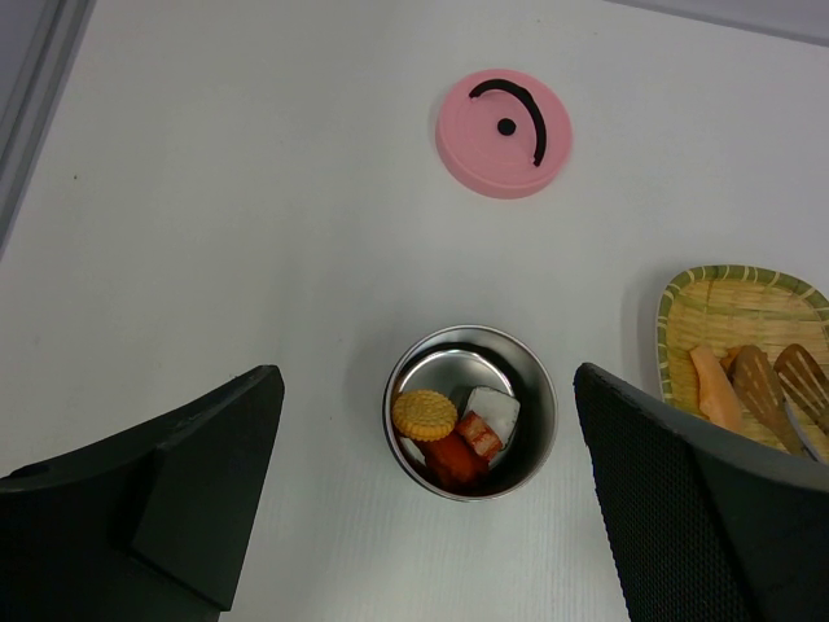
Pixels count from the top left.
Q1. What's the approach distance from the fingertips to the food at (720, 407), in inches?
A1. 4.8 inches

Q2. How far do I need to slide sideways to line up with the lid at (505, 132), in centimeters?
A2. Right 7.1 centimeters

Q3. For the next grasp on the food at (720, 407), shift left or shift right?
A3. Right

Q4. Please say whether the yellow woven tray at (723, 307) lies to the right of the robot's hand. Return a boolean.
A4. True

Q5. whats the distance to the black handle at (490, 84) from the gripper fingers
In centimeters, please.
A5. 37.9 centimeters

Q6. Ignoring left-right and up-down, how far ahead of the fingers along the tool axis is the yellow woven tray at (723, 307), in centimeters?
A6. 20.4 centimeters

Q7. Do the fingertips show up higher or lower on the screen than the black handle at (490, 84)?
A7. Lower

